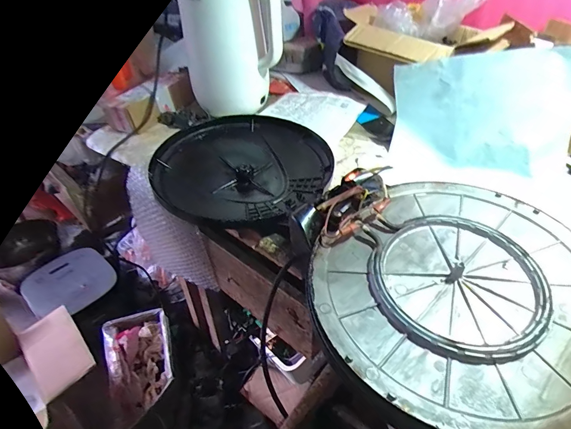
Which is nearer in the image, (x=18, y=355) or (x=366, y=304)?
(x=366, y=304)

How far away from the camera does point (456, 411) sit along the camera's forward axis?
0.257 m

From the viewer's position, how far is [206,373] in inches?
41.03

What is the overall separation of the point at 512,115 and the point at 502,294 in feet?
1.031

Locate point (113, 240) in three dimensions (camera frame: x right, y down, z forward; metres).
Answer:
(-0.603, 0.091, 1.216)

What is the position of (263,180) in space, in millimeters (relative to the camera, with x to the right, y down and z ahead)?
(-36, -56, 565)

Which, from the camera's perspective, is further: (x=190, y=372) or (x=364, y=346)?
(x=190, y=372)

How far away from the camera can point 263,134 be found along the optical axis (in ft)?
2.036

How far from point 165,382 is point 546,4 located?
1244 mm

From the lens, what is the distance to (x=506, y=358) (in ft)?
0.917

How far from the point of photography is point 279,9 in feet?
2.210

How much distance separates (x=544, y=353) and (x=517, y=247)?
105 mm

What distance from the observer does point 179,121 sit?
685 millimetres

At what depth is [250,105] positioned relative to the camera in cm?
112.0

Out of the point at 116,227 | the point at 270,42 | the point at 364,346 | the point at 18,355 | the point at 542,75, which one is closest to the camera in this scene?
the point at 364,346

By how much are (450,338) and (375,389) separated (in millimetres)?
80

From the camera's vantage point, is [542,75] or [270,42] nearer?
[542,75]

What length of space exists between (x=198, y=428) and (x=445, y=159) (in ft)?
3.106

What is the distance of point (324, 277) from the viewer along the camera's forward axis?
348 millimetres

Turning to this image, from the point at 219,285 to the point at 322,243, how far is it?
0.325 m

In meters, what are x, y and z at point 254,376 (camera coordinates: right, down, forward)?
(-0.086, 0.441, 0.947)

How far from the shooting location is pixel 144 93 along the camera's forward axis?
63.0cm

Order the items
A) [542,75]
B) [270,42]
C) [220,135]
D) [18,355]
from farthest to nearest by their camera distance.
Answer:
[18,355]
[270,42]
[220,135]
[542,75]
